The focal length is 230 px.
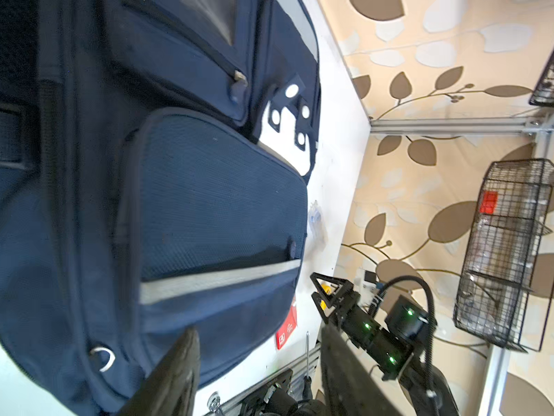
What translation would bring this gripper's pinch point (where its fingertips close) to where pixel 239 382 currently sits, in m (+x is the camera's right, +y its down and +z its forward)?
(-0.067, 0.263, 0.348)

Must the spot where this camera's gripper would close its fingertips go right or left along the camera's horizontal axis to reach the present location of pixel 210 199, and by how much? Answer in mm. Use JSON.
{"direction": "left", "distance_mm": 41}

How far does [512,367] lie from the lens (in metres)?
0.565

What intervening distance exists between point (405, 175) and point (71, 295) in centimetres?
84.9

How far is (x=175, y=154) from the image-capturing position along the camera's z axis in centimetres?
13.7

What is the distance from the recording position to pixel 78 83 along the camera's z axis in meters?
0.107

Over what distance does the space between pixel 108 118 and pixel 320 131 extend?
456mm

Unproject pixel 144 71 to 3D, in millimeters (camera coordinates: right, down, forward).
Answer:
(-76, -73, 127)

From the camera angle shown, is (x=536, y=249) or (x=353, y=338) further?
(x=536, y=249)

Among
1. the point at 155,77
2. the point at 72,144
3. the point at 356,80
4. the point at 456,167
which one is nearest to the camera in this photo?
the point at 72,144

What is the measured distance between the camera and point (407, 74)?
0.583 meters

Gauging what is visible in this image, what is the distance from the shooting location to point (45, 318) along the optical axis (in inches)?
5.57

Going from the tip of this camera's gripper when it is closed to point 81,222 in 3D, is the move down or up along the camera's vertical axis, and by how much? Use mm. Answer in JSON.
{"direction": "up", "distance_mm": 44}

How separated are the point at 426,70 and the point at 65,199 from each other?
27.62 inches

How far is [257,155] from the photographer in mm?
206

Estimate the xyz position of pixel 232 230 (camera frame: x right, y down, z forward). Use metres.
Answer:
(-0.036, 0.017, 0.187)

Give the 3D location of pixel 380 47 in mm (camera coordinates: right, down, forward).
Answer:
(226, -332, 528)

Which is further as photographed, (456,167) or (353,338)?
(456,167)

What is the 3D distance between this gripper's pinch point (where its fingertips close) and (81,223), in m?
0.109

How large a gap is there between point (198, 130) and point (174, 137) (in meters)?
0.018

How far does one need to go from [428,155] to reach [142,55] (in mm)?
831

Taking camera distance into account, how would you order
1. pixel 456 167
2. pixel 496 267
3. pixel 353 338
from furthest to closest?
pixel 456 167
pixel 496 267
pixel 353 338

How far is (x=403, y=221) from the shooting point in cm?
75.3

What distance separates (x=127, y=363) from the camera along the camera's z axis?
13.7 centimetres

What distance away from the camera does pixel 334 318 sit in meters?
0.511

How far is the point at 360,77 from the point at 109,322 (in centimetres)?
71.0

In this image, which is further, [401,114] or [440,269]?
[401,114]
